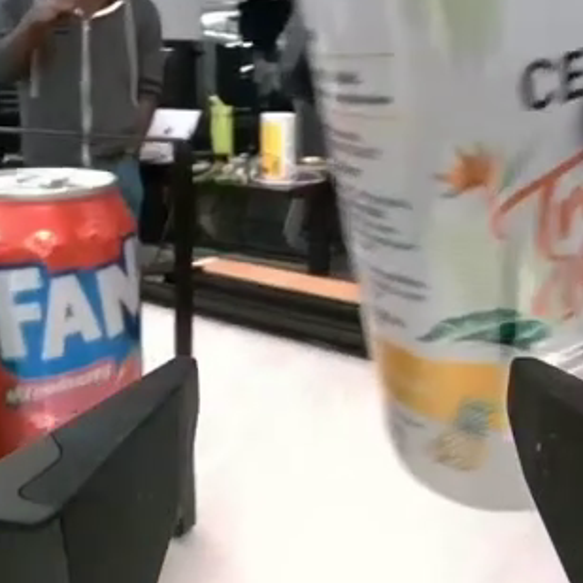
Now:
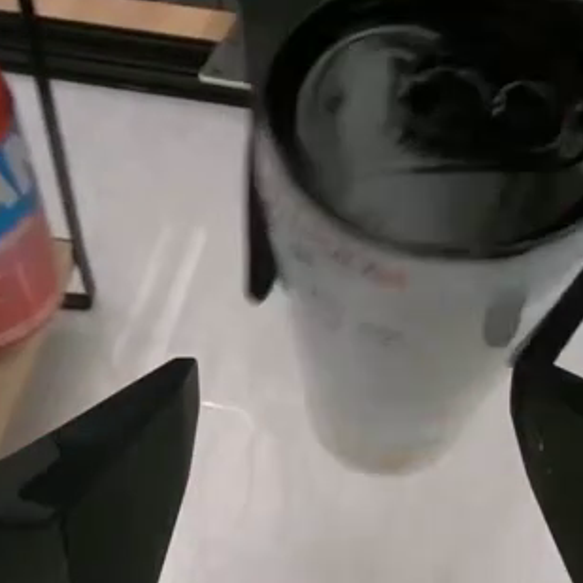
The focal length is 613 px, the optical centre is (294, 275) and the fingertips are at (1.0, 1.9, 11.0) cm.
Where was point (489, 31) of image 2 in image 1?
out of view
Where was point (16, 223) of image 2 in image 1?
[88, 365]
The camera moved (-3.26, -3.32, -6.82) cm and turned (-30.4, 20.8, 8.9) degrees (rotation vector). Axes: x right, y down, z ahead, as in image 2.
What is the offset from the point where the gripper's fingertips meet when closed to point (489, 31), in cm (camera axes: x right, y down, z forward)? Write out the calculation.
In image 1: out of view, so can't triangulate
Depth ≈ 10.3 cm
Right of the camera = (x - centre x) · depth / focal length = (489 - 294) · 10.3 / 613 = 3.3 cm
Down from the camera = (y - centre y) · depth / focal length = (31 - 275) · 10.3 / 613 = -4.1 cm
From the fingertips = (right, down, depth) - fingertips = (3.3, -4.1, 10.3) - (1.0, 1.9, 11.0) = (2.3, -6.0, -0.7) cm
Would closing now pinch that exact spot? no
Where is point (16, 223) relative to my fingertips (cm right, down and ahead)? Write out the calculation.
In image 1: (88, 365)
Lens distortion: small
With the camera's turn undone = (88, 365) rotated by (30.4, -20.8, -8.9) degrees = (-242, 69)
Parallax in x = -242 - 16 = -258 px
Pixels from centre = -242 - 294 = -536 px
Depth = (focal length · move right - pixels from centre · move ahead) / parallax = (613 · (-3.26) - (-536) · (-6.82)) / (-258) = (-1998.38 - 3655.52) / (-258) = -5653.9 / (-258) = 21.9 cm
Right of the camera = (x - centre x) · depth / focal length = (16 - 294) · 21.9 / 613 = -9.9 cm
Down from the camera = (y - centre y) · depth / focal length = (223 - 275) · 21.9 / 613 = -1.9 cm
From the fingertips = (right, down, depth) - fingertips = (-9.9, -1.9, 21.9) - (1.0, 1.9, 11.0) = (-10.9, -3.8, 10.9) cm
Would closing now pinch that exact spot? no
